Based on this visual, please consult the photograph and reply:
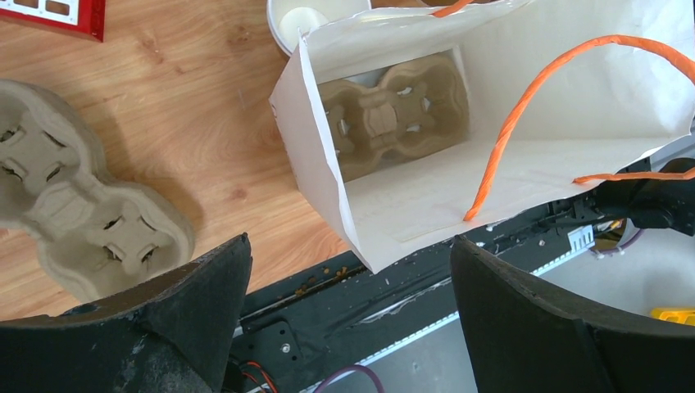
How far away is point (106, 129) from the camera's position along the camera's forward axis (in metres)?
0.35

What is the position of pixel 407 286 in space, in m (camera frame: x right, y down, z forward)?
(0.073, 0.117, 0.483)

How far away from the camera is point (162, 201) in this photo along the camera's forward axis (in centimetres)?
32.9

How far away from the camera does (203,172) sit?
15.25 inches

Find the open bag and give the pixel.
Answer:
[508,164]

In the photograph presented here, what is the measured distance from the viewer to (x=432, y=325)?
1.645ft

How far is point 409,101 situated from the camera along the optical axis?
0.44 metres

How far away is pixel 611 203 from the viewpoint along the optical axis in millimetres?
510

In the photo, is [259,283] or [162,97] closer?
[162,97]

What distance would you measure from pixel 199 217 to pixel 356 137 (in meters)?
0.20

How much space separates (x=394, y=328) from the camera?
1.587 ft

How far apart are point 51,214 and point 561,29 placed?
42.8 cm

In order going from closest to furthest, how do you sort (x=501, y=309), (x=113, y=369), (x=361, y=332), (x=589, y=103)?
1. (x=113, y=369)
2. (x=501, y=309)
3. (x=589, y=103)
4. (x=361, y=332)

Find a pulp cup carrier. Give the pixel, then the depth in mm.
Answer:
(393,115), 400 mm

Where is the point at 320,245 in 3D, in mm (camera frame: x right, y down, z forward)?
(-41, 56, 439)

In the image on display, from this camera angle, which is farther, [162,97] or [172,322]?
[162,97]

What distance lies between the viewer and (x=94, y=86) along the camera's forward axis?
1.134 ft

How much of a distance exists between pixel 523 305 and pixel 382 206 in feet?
0.56

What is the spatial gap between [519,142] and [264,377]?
15.58 inches
